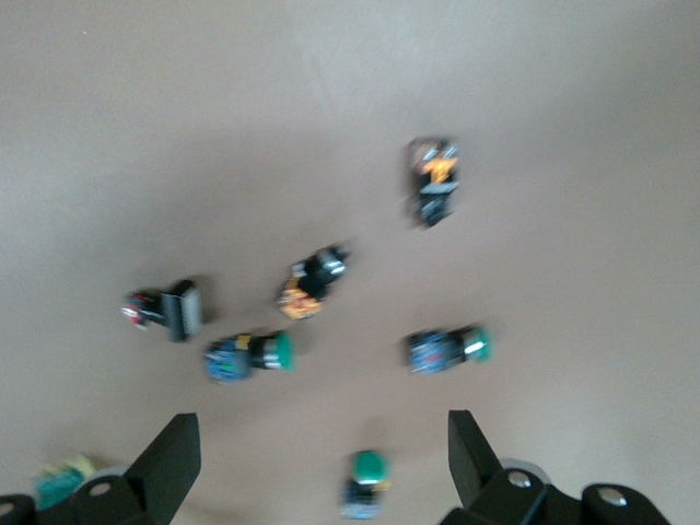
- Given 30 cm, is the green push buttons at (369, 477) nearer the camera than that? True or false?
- False.
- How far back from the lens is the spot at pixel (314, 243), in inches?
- 15.6 in.
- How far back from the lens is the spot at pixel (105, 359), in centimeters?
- 41.3 cm.
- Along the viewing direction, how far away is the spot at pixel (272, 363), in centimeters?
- 40.2 cm.
